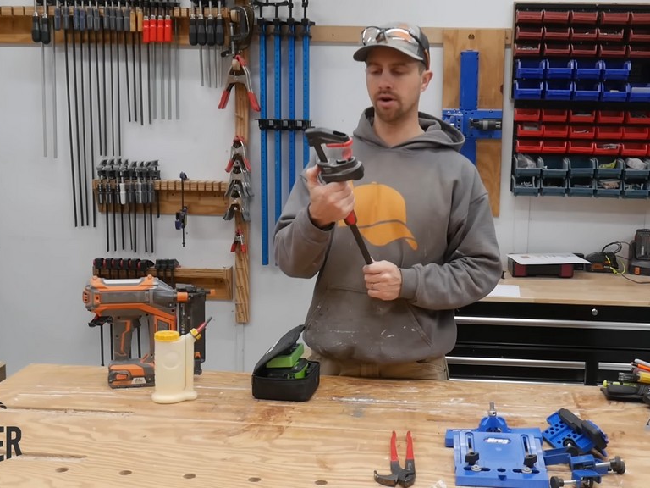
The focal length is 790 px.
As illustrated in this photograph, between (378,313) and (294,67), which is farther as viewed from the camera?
(294,67)

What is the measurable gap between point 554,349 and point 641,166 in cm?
103

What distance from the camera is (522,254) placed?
3.87 meters

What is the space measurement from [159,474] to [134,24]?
275 centimetres

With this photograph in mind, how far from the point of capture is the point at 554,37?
3.65 m

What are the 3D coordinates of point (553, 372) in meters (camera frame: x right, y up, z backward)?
(0.99, -0.55, -3.38)

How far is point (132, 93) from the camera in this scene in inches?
156

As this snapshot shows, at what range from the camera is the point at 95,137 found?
13.2 ft

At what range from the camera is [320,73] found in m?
3.91

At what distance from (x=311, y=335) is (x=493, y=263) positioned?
1.77 feet

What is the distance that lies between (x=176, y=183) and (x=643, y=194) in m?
2.26

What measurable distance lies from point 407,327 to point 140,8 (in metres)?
2.42

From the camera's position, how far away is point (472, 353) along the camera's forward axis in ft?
11.1

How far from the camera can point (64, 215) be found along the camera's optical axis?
13.5ft

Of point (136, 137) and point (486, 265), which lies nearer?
point (486, 265)

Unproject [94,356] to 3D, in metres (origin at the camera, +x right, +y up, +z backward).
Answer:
(-1.22, -0.59, -4.23)

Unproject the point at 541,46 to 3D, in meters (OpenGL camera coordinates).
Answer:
(1.02, 0.93, -3.69)

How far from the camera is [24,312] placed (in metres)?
4.25

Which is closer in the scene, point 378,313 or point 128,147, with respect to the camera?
point 378,313

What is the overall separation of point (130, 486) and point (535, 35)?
9.53 feet

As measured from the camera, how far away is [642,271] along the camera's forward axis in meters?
3.75
